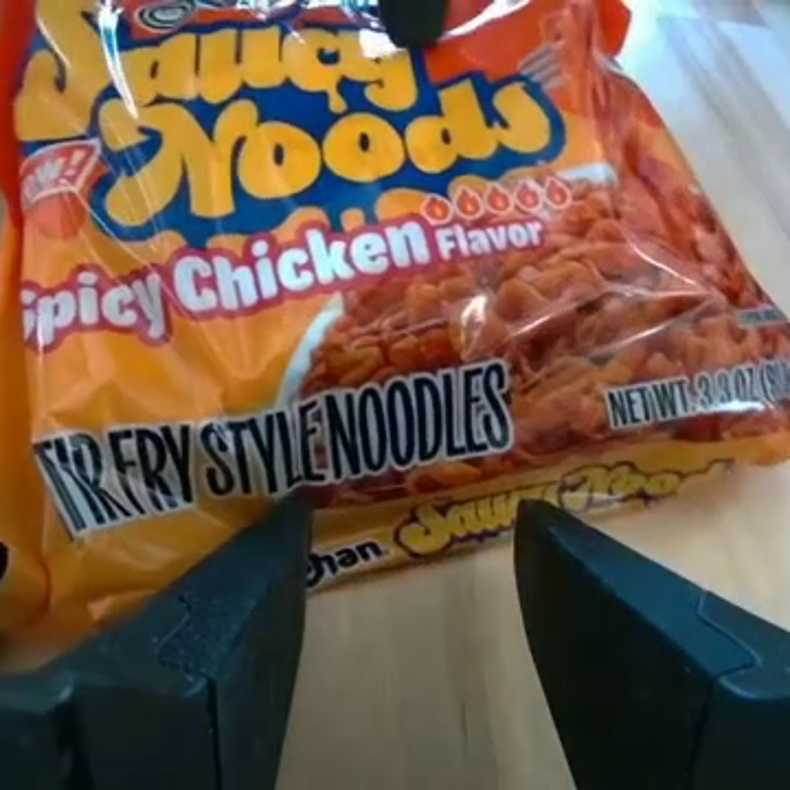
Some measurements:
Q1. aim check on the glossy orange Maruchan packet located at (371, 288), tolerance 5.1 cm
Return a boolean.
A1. true

